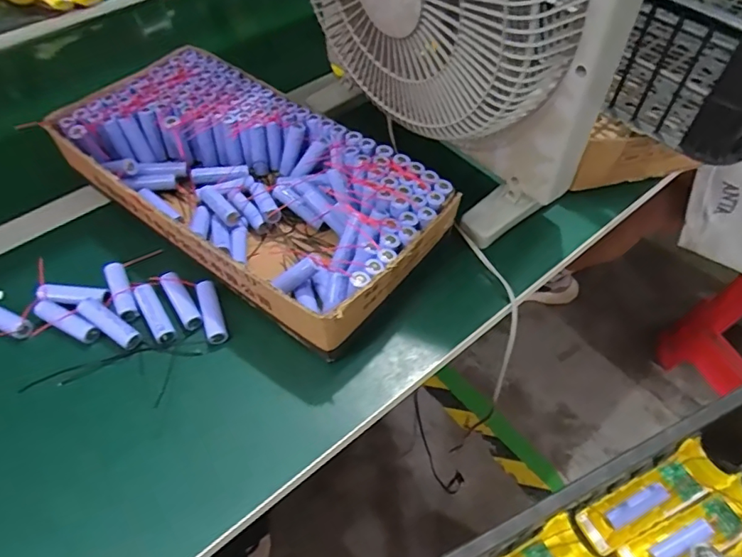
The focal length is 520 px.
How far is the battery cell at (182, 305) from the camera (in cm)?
51.1
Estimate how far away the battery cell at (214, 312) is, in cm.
50.6
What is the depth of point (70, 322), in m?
0.489
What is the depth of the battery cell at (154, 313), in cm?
50.1
